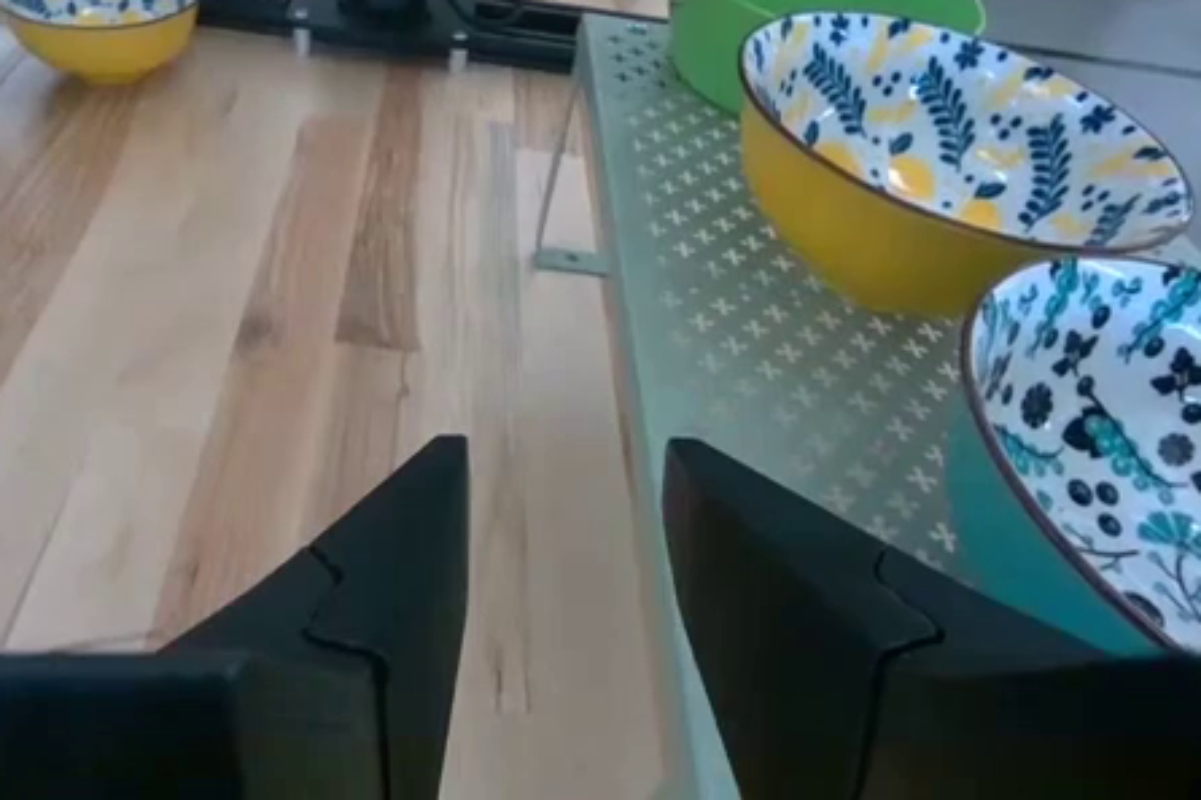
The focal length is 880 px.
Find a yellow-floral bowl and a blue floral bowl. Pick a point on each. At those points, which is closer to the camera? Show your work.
Yellow-floral bowl: at (943, 165), depth ≈ 28.3 cm
Blue floral bowl: at (1145, 437), depth ≈ 19.8 cm
Depths: 19.8 < 28.3
Closer: blue floral bowl
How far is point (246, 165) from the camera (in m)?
0.494
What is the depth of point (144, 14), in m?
0.561
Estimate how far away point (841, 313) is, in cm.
25.4
